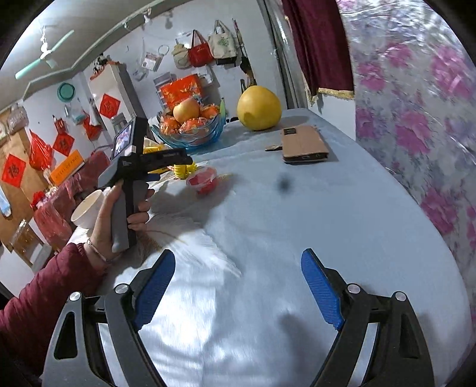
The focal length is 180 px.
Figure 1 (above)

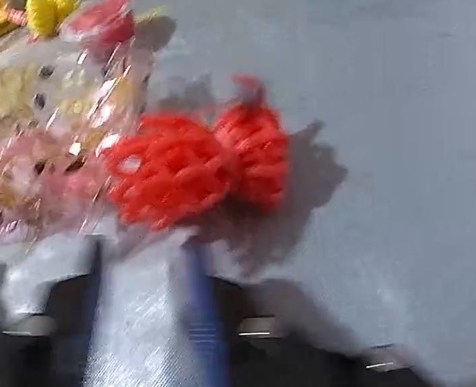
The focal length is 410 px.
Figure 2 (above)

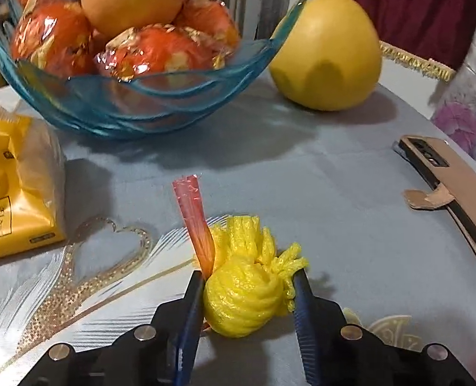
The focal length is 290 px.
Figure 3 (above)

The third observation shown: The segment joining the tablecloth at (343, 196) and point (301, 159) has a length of 4.9 centimeters.
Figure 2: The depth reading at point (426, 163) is 15.4 centimeters.
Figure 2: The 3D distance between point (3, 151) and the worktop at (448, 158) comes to 20.2 centimeters.
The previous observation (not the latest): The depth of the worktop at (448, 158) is 15.2 centimeters.
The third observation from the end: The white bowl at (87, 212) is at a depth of 31.4 centimeters.
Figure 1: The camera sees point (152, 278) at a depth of 8.6 centimeters.
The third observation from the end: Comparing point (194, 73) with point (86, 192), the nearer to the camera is point (86, 192).
